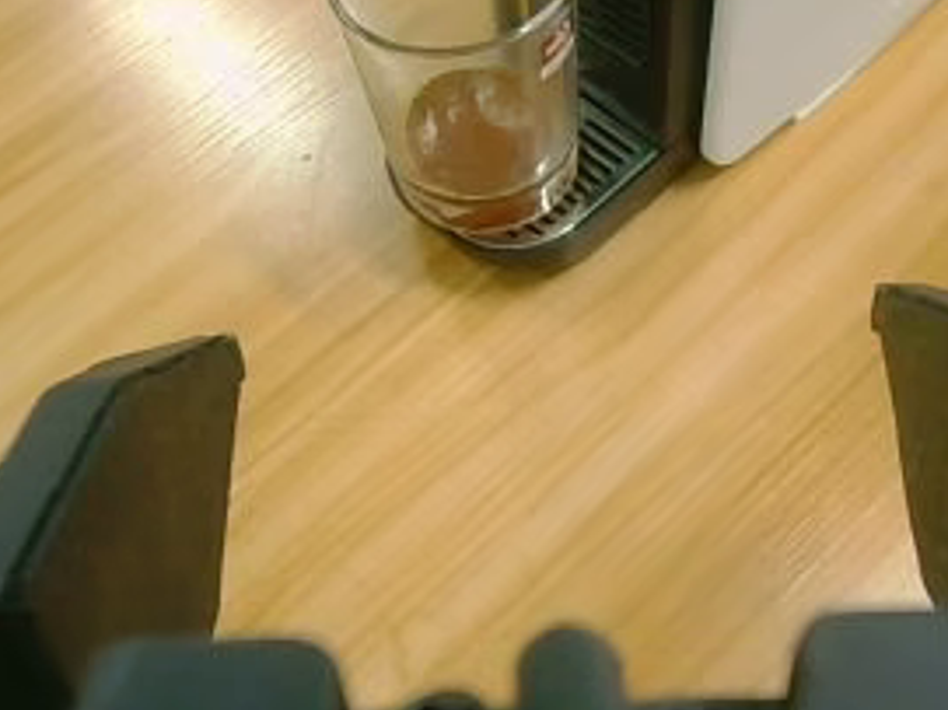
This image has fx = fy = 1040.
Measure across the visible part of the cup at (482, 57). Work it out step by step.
True size ≈ 6.4 cm
Opposite edges: (351, 57), (575, 57)
Size in the image = 575 − 351 = 224 px
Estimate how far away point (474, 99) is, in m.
0.302
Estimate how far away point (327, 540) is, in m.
0.331
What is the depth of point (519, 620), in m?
0.316
